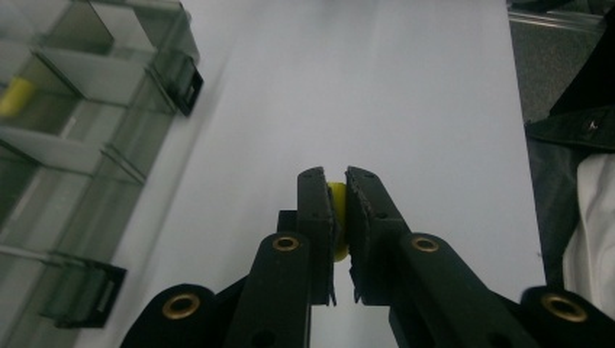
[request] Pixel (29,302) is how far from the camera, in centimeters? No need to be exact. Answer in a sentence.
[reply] Pixel (29,302) lies at roughly 12 cm from the camera.
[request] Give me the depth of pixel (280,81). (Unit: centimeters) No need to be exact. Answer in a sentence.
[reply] Looking through the camera, pixel (280,81) is about 21 cm away.
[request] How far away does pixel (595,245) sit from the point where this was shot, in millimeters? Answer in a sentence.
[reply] Looking through the camera, pixel (595,245) is about 255 mm away.
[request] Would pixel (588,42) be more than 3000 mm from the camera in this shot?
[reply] no
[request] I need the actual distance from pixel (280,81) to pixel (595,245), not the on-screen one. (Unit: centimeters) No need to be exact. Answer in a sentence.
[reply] The straight-line distance between pixel (280,81) and pixel (595,245) is 28 cm.
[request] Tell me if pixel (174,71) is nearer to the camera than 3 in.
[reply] no
